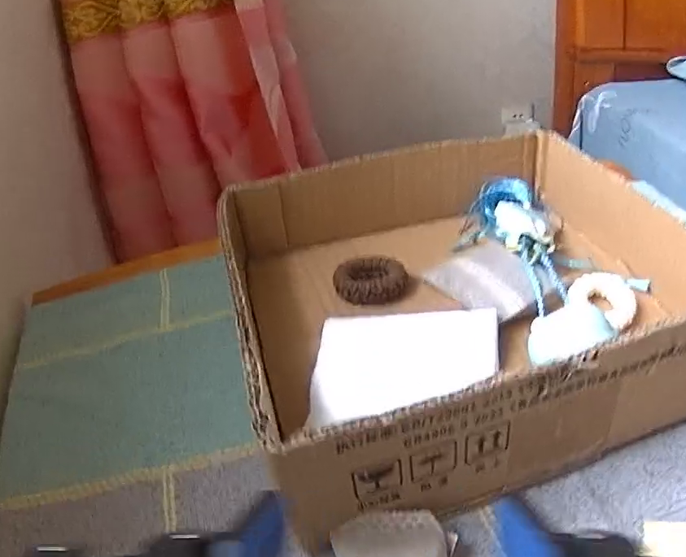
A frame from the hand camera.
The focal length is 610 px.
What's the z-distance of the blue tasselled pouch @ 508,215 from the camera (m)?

Around 0.392m.

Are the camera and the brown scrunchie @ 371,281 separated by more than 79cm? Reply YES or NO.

NO.

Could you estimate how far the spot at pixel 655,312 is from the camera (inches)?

Around 13.1in.

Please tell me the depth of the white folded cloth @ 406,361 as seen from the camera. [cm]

Around 30.8cm.

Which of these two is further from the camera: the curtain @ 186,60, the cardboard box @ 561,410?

The curtain.

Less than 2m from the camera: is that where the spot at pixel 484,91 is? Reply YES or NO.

YES.

